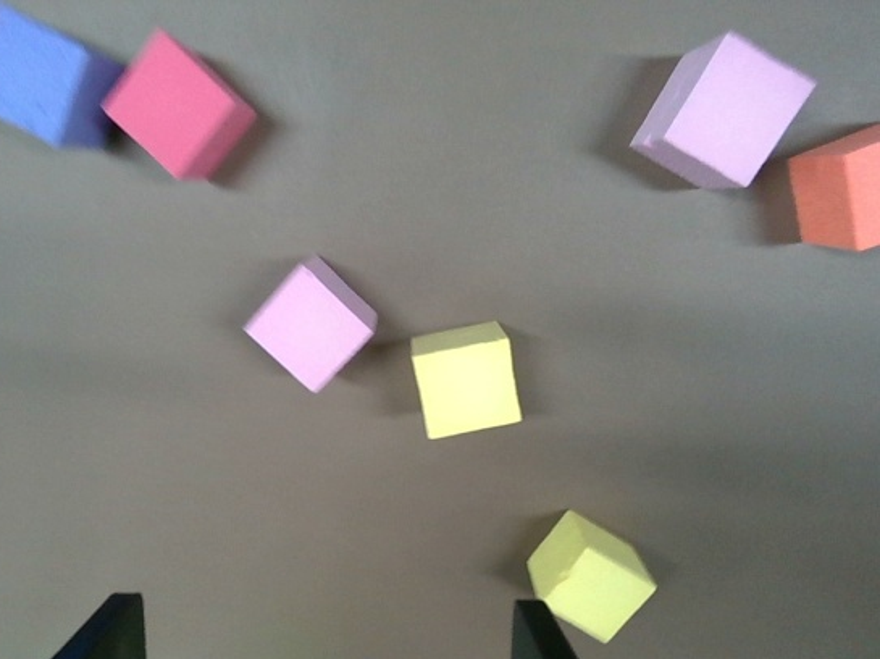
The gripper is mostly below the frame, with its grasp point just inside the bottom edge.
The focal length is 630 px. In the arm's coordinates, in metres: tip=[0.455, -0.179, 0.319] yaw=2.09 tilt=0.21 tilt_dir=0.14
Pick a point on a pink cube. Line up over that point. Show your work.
Pink cube: pixel (724, 112)
Spot straight below the gripper: (387, 357)
Error right in the image ≈ 0.197 m
Error up in the image ≈ 0.158 m
Image right, in the arm's axes = (cos(yaw), sin(yaw)) = (cos(2.09), sin(2.09)) = (-0.496, 0.868)
Image up, in the arm's axes = (-sin(yaw), cos(yaw)) = (-0.868, -0.496)
Move = error right × image right + error up × image up = 0.197 × (-0.496, 0.868) + 0.158 × (-0.868, -0.496) = (-0.235, 0.093) m
Target = tip + move = (0.455, -0.179) + (-0.235, 0.093) = (0.220, -0.086) m
Distance to move = √((-0.235)² + 0.093²) = 0.253 m
Lined up before moving (within 0.02 m)? 0.253 ≥ 0.02, so no
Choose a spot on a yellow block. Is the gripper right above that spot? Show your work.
Yellow block: pixel (462, 364)
Spot straight below the gripper: (387, 357)
Error right in the image ≈ 0.052 m
Error up in the image ≈ 0.010 m
Image right, in the arm's axes = (cos(yaw), sin(yaw)) = (cos(2.09), sin(2.09)) = (-0.496, 0.868)
Image up, in the arm's axes = (-sin(yaw), cos(yaw)) = (-0.868, -0.496)
Move = error right × image right + error up × image up = 0.052 × (-0.496, 0.868) + 0.010 × (-0.868, -0.496) = (-0.034, 0.040) m
Target = tip + move = (0.455, -0.179) + (-0.034, 0.040) = (0.421, -0.139) m
Distance to move = √((-0.034)² + 0.040²) = 0.052 m
Lined up (within 0.02 m)? 0.052 ≥ 0.02, so no
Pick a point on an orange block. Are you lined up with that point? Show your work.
Orange block: pixel (835, 178)
Spot straight below the gripper: (387, 357)
Error right in the image ≈ 0.271 m
Error up in the image ≈ 0.121 m
Image right, in the arm's axes = (cos(yaw), sin(yaw)) = (cos(2.09), sin(2.09)) = (-0.496, 0.868)
Image up, in the arm's axes = (-sin(yaw), cos(yaw)) = (-0.868, -0.496)
Move = error right × image right + error up × image up = 0.271 × (-0.496, 0.868) + 0.121 × (-0.868, -0.496) = (-0.239, 0.175) m
Target = tip + move = (0.455, -0.179) + (-0.239, 0.175) = (0.216, -0.004) m
Distance to move = √((-0.239)² + 0.175²) = 0.296 m
Lined up (within 0.02 m)? 0.296 ≥ 0.02, so no
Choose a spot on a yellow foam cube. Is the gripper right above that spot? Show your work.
Yellow foam cube: pixel (591, 577)
Spot straight below the gripper: (387, 357)
Error right in the image ≈ 0.149 m
Error up in the image ≈ -0.152 m
Image right, in the arm's axes = (cos(yaw), sin(yaw)) = (cos(2.09), sin(2.09)) = (-0.496, 0.868)
Image up, in the arm's axes = (-sin(yaw), cos(yaw)) = (-0.868, -0.496)
Move = error right × image right + error up × image up = 0.149 × (-0.496, 0.868) + (-0.152) × (-0.868, -0.496) = (0.058, 0.205) m
Target = tip + move = (0.455, -0.179) + (0.058, 0.205) = (0.513, 0.026) m
Distance to move = √(0.058² + 0.205²) = 0.213 m
Lined up (within 0.02 m)? 0.213 ≥ 0.02, so no
